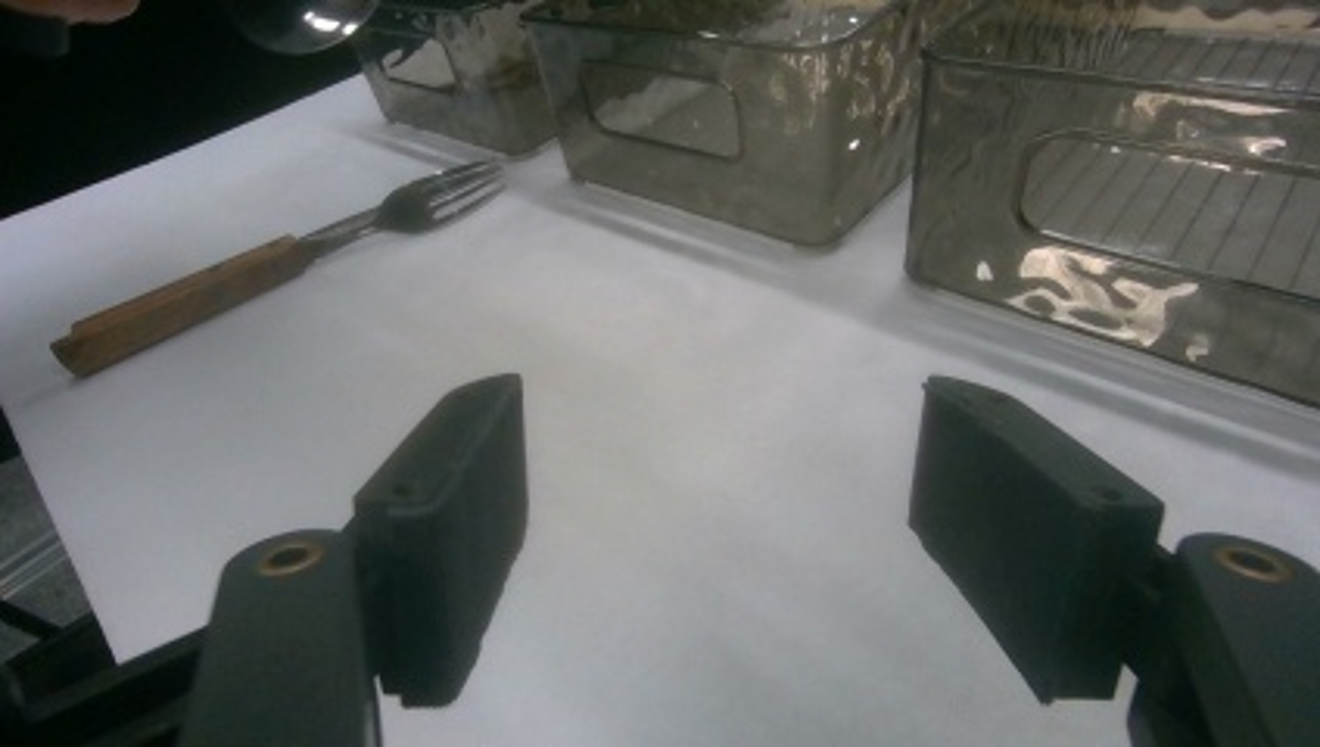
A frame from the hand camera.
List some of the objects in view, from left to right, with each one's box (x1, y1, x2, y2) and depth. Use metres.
fork with wooden handle: [50, 162, 501, 377], 0.279 m
clear gray plastic bin: [352, 0, 554, 156], 0.344 m
clear gray plastic bin: [523, 0, 974, 246], 0.229 m
clear gray plastic bin: [906, 0, 1320, 405], 0.183 m

